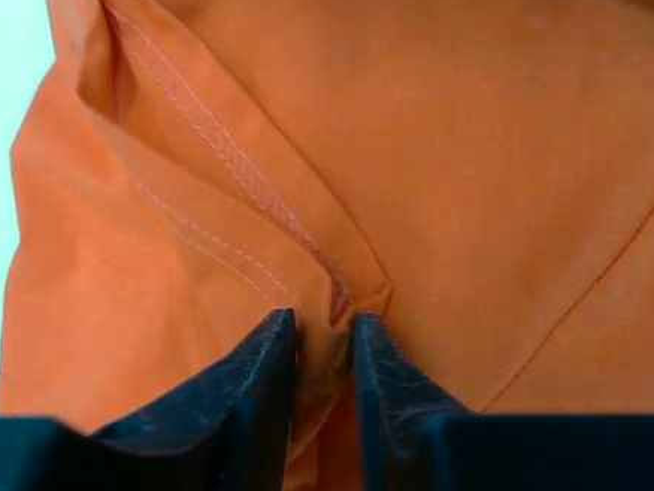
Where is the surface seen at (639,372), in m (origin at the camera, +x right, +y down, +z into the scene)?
(0.072, 0.029, 0.131)

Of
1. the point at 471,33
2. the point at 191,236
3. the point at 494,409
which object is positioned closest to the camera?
the point at 494,409

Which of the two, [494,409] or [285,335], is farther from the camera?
[285,335]

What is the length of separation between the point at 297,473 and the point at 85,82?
0.132m

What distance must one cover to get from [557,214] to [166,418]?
0.098 m

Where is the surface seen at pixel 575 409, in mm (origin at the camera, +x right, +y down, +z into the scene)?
(58, 39, 134)

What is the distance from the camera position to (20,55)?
0.710 ft

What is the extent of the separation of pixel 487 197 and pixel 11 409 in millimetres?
172

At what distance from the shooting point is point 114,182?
185 millimetres

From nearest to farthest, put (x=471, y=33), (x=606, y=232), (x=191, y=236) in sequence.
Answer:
(x=606, y=232) < (x=471, y=33) < (x=191, y=236)

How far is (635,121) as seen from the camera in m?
0.131

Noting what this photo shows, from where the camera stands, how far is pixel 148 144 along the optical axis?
0.180 meters

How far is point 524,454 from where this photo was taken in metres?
0.039

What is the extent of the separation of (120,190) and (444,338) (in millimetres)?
109

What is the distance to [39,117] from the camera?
0.650ft

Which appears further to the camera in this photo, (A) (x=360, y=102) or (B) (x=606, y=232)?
(A) (x=360, y=102)

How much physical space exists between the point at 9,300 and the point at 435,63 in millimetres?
157

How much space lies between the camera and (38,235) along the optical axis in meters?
0.196

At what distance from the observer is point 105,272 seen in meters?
0.188

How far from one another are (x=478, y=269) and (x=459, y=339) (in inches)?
0.70

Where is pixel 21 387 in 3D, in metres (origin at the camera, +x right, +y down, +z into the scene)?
(-0.104, 0.048, 0.200)

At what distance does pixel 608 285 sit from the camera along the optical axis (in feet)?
0.429
